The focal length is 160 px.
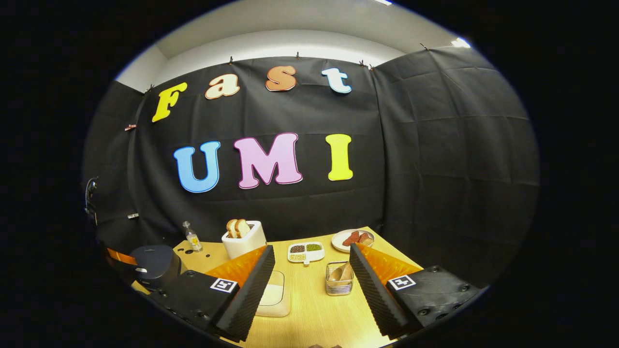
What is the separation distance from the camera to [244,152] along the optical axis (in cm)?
75.7

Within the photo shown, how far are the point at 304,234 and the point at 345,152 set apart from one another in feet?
2.055

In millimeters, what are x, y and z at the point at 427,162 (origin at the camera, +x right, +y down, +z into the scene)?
(780, -113, 813)

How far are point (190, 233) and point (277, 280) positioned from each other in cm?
51.0

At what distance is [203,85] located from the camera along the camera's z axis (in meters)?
0.627

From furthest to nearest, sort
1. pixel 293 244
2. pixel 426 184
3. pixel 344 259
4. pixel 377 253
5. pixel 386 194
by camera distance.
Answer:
pixel 386 194 > pixel 426 184 > pixel 293 244 > pixel 344 259 > pixel 377 253

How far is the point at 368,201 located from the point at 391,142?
541 millimetres

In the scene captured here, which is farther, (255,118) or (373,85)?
(373,85)

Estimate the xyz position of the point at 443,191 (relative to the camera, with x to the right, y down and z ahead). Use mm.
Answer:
(832, 100, 702)

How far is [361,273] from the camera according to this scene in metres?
0.095

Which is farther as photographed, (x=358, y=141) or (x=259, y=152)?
(x=358, y=141)

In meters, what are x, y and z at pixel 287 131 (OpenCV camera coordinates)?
(-0.127, -0.295, 0.828)

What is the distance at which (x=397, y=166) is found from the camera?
102.0cm

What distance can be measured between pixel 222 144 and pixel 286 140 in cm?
35.8

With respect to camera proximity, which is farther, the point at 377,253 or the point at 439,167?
the point at 439,167

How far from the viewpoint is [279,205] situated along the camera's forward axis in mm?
829

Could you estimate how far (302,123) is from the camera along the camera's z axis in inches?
33.72

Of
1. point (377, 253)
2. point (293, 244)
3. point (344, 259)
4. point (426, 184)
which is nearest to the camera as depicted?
point (377, 253)

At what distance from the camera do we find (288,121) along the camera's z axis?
82.8cm

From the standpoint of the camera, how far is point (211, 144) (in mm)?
700

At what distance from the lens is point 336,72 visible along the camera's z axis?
0.953 metres

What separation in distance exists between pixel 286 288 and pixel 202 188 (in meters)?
0.696

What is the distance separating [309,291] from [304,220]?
1.739 ft
